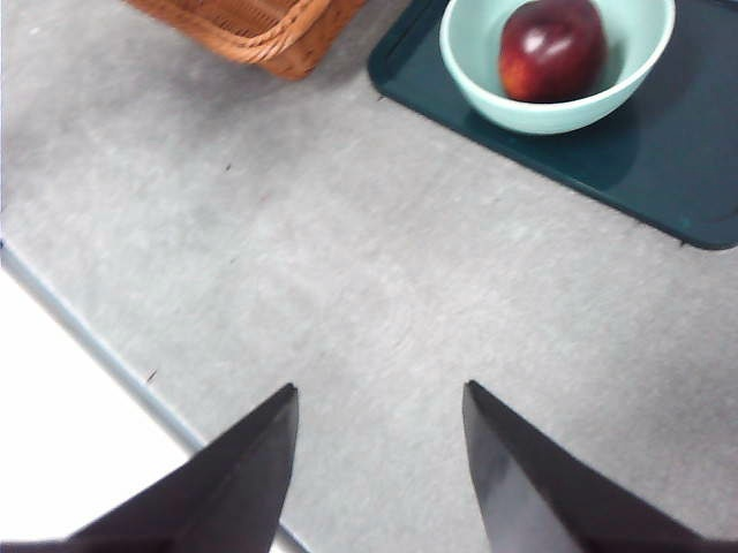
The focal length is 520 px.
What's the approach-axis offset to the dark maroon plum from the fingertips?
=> around 20.1 centimeters
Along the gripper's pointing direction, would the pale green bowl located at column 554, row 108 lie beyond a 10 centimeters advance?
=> yep
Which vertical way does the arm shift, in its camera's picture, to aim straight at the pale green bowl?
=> up
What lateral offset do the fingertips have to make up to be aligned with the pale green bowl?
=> right by 9.0 centimeters
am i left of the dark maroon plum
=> yep
